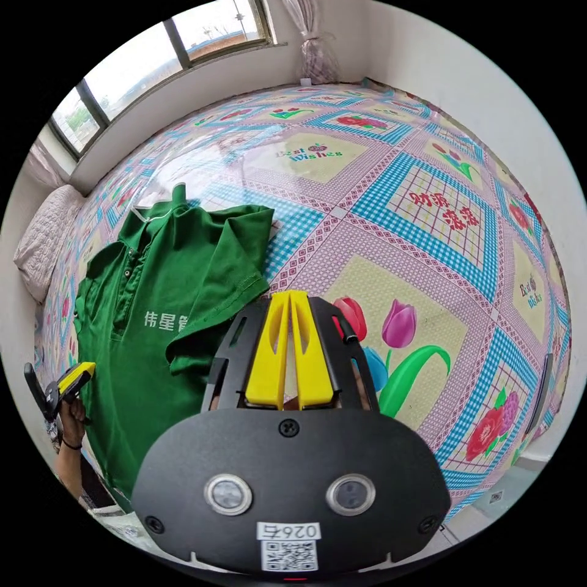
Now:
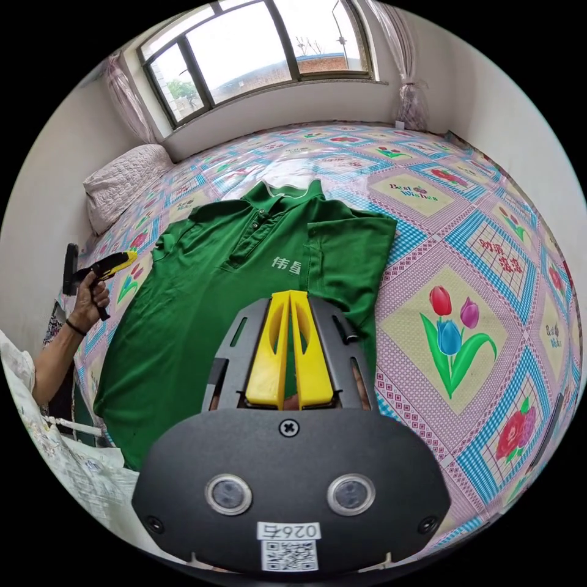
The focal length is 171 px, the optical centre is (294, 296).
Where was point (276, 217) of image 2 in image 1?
[145, 253]
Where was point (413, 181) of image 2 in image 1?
[308, 139]
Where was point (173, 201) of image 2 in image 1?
[81, 250]
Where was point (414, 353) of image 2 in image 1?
hidden
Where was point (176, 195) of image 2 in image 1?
[82, 241]
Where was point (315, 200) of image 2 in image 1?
[172, 218]
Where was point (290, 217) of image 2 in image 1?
[152, 251]
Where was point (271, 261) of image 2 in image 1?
[143, 319]
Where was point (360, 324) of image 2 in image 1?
hidden
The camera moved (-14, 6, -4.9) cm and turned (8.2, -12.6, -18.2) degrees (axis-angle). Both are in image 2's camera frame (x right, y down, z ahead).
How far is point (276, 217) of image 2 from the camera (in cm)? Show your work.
Match in image 1: (145, 253)
Lens distortion: too large to triangulate
Estimated depth ~ 34.6 cm
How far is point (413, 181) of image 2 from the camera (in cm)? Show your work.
Match in image 1: (308, 139)
Lens distortion: too large to triangulate
Estimated depth ~ 35.2 cm
